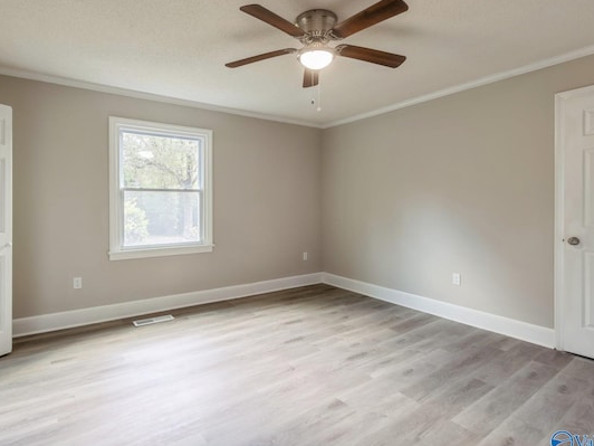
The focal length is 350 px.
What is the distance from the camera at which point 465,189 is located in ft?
12.4

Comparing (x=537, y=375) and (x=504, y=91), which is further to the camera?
(x=504, y=91)

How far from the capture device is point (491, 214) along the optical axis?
11.8 ft

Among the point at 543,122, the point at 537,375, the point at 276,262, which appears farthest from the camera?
the point at 276,262

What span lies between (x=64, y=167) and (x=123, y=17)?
1.87m

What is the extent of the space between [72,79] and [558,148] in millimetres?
4615

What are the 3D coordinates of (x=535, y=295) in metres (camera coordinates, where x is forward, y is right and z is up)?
(3.30, 2.19, -0.67)

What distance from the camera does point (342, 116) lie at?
4984mm

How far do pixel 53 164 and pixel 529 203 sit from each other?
463 centimetres

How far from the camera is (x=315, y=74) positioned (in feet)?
9.08

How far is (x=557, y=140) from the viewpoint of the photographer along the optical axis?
3104mm

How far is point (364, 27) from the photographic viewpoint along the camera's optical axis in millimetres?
2032

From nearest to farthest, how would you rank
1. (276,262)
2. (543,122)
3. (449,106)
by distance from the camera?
(543,122) < (449,106) < (276,262)

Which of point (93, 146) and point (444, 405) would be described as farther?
point (93, 146)

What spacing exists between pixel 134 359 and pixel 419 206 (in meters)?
3.42

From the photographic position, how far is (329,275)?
5489 millimetres

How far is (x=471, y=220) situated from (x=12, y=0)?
4.20m

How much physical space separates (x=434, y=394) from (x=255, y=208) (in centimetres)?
321

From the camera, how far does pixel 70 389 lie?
2.34 meters

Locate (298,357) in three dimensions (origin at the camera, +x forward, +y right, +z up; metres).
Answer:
(2.93, 0.01, -1.13)

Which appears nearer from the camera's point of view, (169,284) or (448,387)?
(448,387)

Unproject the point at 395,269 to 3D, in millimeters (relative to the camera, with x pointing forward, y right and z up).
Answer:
(4511, 1257, -603)

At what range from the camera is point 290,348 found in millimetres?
3098
